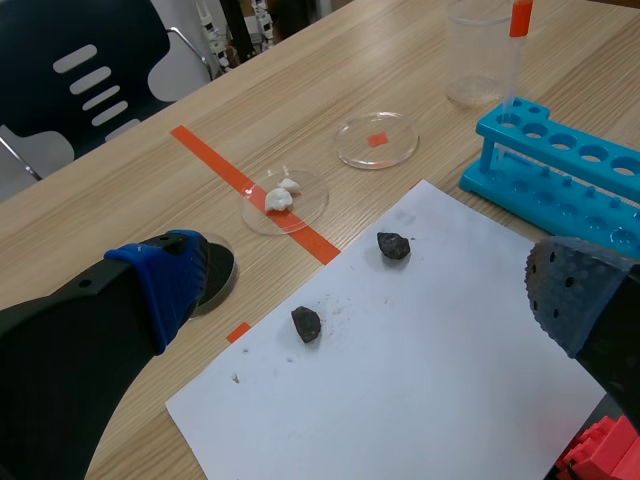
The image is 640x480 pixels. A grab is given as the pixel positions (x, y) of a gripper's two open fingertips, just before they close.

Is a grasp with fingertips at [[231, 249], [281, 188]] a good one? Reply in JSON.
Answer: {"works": false, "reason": "finger_hits_object"}

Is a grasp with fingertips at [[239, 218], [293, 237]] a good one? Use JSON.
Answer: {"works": false, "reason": "misses"}

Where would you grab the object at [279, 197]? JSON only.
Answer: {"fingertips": [[264, 195], [304, 201]]}

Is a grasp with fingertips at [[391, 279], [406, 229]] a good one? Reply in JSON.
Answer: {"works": true}

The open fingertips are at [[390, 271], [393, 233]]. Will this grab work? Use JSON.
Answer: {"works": true}

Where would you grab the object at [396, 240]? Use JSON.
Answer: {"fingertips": [[385, 281], [398, 225]]}

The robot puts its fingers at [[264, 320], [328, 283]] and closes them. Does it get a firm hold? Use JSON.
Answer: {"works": false, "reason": "misses"}

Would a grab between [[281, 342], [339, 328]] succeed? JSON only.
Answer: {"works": true}

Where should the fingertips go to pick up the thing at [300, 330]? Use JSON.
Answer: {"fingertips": [[284, 334], [333, 315]]}

